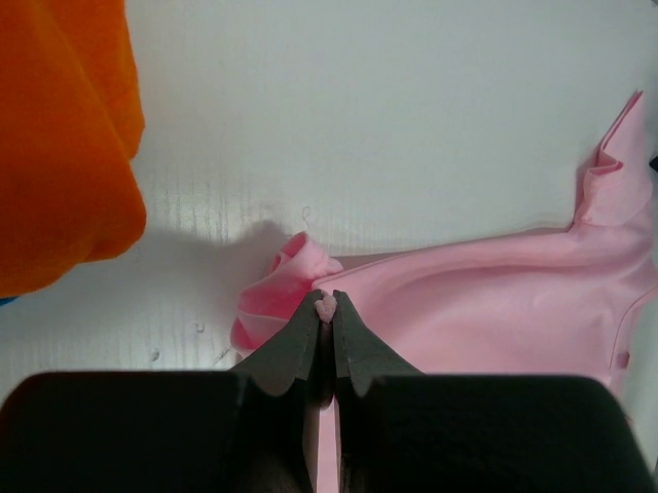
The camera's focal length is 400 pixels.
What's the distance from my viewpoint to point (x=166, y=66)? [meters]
0.144 meters
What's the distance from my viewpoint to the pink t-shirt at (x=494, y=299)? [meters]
0.297 meters
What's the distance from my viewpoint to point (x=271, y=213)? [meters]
0.180 meters
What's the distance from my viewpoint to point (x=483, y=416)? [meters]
0.031 meters
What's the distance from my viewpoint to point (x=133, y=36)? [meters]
0.136 meters
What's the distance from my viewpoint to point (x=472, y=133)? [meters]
0.249 meters
